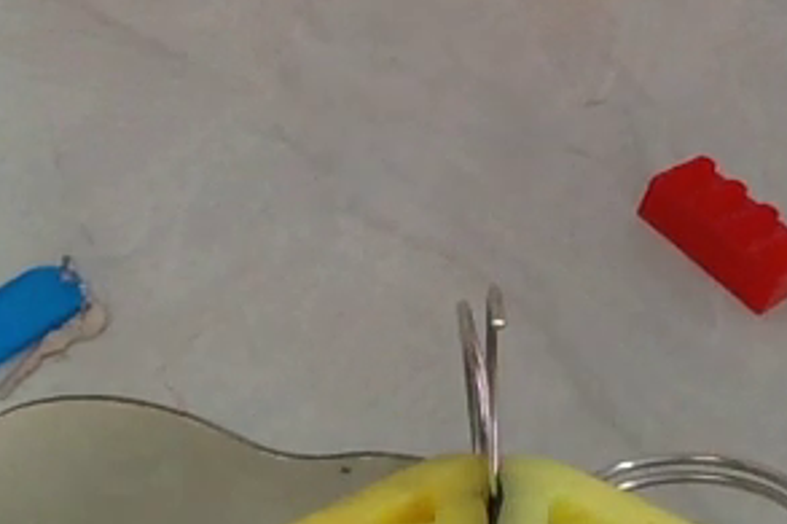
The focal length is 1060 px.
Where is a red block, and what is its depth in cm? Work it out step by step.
Location: (731, 235)
Endpoints: (701, 267), (753, 198)
Size in pixels = √((753 − 701)² + (267 − 198)²) = 86 px
Real size ≈ 3.4 cm
Distance = focal length × real size ÷ size in pixels = 1060 × 3.4 ÷ 86 = 41.9 cm
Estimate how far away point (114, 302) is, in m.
0.321
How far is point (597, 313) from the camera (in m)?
0.370
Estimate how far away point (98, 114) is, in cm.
39.1
